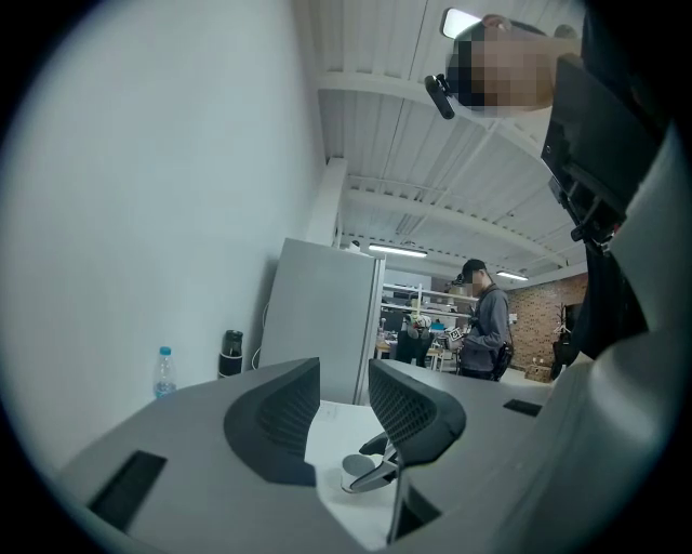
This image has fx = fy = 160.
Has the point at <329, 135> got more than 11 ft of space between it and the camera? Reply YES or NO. NO
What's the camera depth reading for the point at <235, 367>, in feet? 1.8 ft
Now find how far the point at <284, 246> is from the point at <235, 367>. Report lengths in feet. 2.0 ft
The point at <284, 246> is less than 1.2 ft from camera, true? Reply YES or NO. NO
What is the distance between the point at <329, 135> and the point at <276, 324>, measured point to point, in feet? 6.4 ft
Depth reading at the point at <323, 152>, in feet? 4.9 ft
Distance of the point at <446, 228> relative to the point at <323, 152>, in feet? 8.4 ft
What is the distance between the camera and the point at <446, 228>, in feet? 9.2 ft
